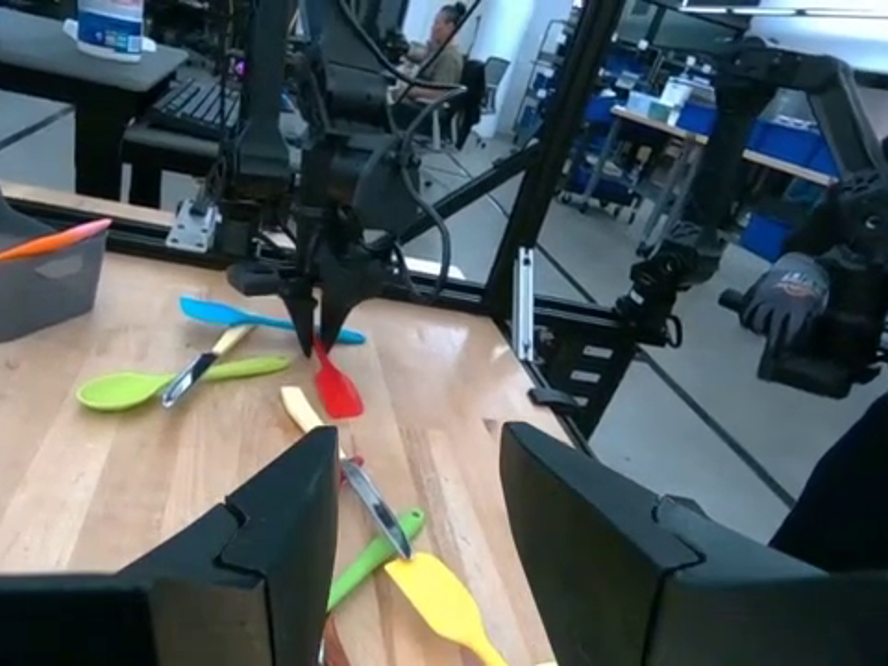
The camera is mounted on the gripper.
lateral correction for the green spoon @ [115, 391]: left
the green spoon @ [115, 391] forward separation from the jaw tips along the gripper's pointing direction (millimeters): 339
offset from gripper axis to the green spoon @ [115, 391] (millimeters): 207 to the left / 147 down
